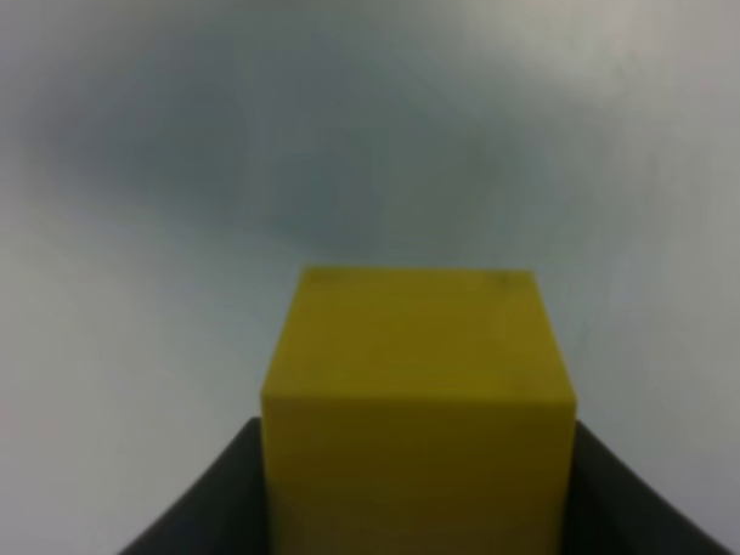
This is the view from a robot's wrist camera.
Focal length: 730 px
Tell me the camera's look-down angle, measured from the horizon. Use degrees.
around 63°
